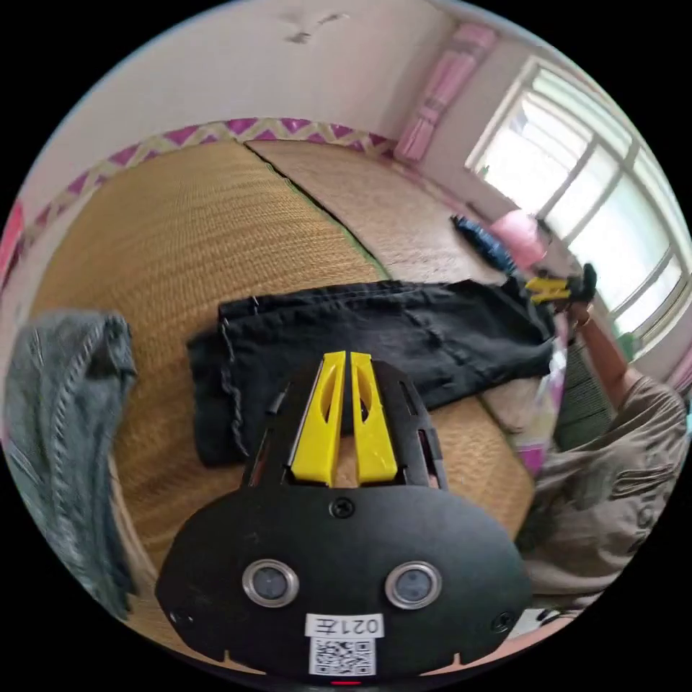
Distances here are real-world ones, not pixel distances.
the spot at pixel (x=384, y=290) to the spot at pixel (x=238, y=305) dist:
0.244 metres.
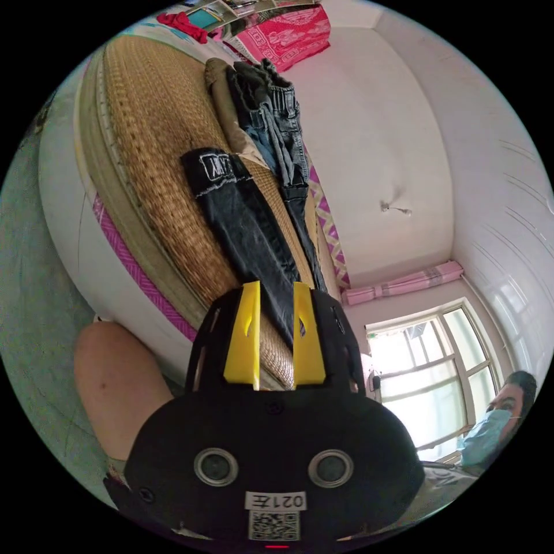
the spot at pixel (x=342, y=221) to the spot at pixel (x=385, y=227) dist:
0.692 metres.
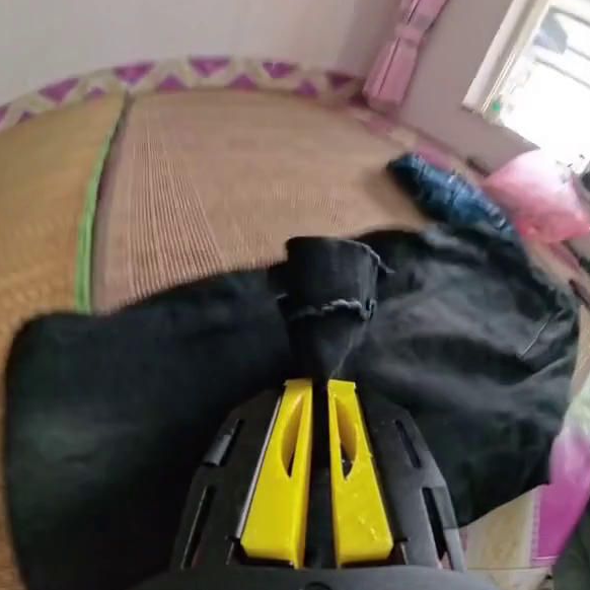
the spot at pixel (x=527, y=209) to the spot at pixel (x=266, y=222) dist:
0.899 metres.
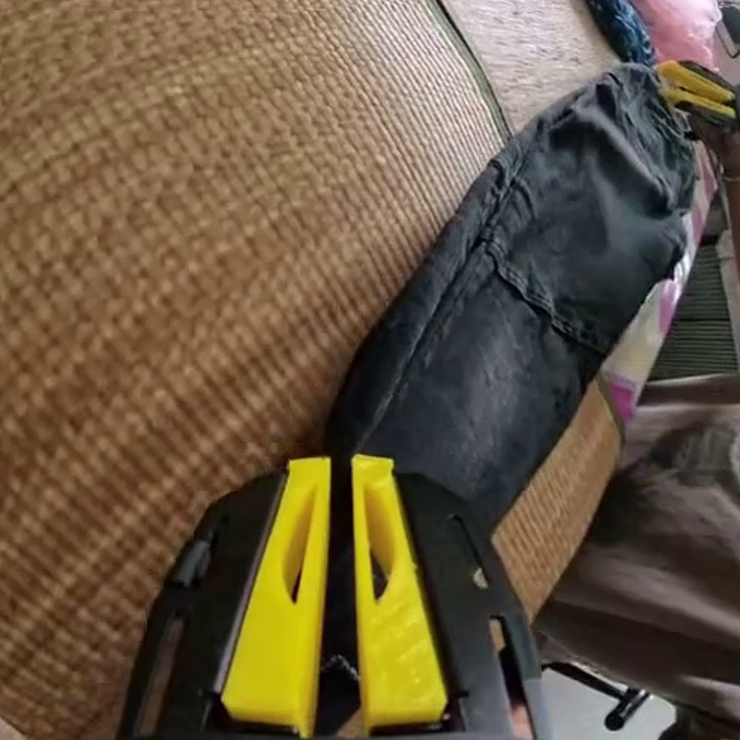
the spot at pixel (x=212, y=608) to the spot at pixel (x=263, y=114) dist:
0.196 metres.
